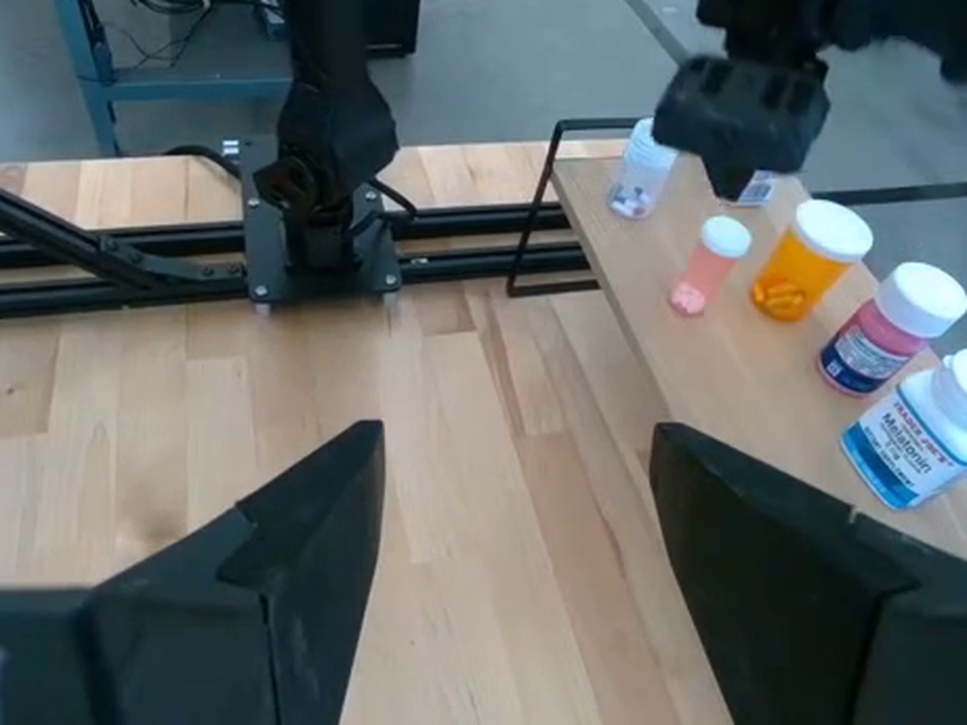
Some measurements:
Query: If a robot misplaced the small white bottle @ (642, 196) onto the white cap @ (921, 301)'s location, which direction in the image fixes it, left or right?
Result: left
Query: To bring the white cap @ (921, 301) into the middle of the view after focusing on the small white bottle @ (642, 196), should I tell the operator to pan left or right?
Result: right
